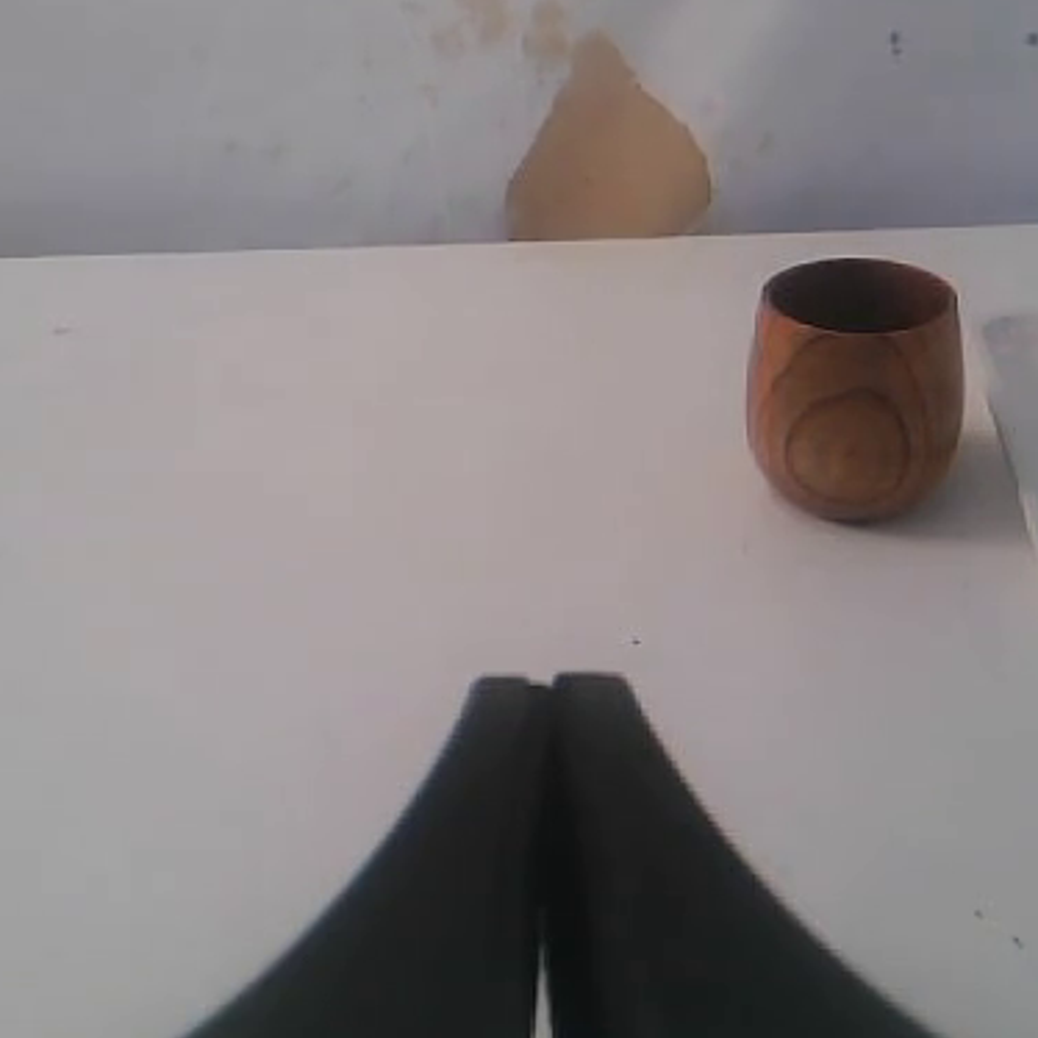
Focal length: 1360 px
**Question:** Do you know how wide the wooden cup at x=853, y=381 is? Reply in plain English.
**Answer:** I'd say 0.06m.

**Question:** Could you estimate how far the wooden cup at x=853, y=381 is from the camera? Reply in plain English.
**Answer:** It's about 0.39m away.

